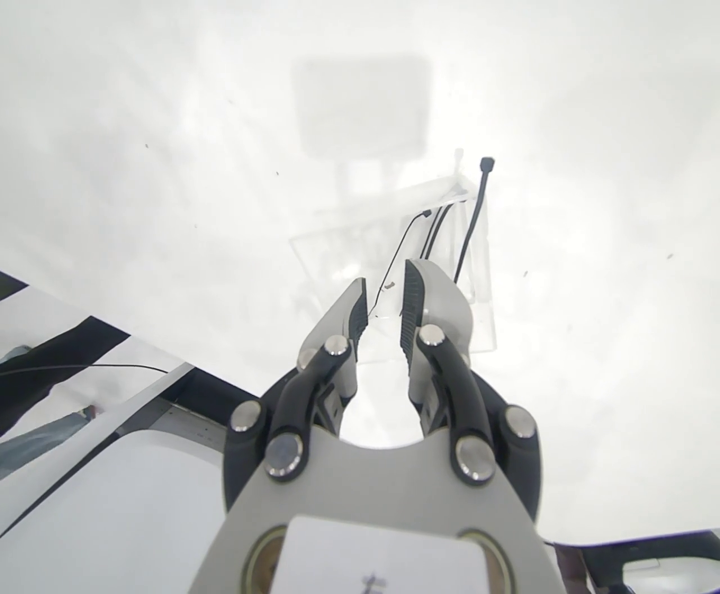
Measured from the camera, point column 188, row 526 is 9.9 in away.
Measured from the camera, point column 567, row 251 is 6.0 in away.
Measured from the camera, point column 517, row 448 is 2.4 in away.
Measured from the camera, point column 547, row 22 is 4.1 in away.
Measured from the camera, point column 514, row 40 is 4.3 in away.
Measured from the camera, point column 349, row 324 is 3.9 in away.
